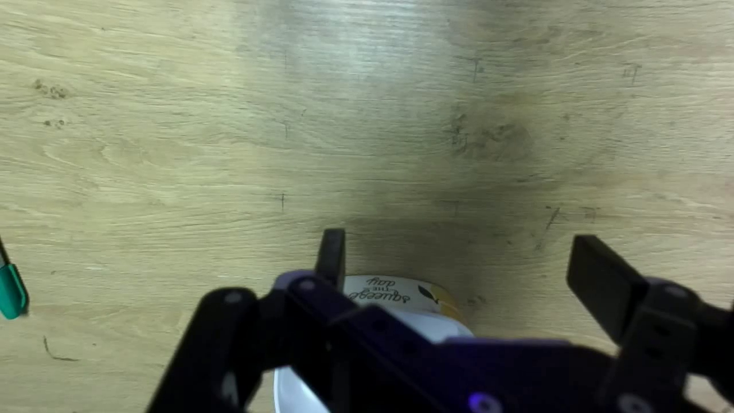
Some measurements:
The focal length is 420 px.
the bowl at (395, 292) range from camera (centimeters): 36.0
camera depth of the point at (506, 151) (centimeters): 35.4
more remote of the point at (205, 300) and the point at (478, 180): point at (478, 180)
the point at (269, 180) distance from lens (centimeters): 36.4
